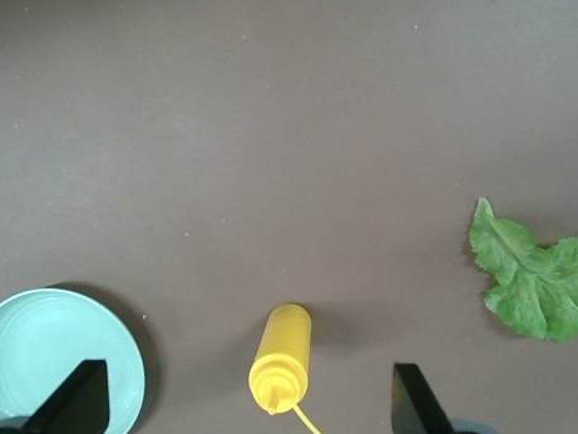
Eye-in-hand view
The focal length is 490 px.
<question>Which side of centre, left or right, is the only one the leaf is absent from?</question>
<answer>left</answer>
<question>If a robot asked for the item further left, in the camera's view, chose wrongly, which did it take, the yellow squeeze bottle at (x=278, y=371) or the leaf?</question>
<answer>the leaf</answer>
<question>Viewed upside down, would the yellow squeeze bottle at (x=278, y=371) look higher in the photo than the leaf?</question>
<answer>yes</answer>
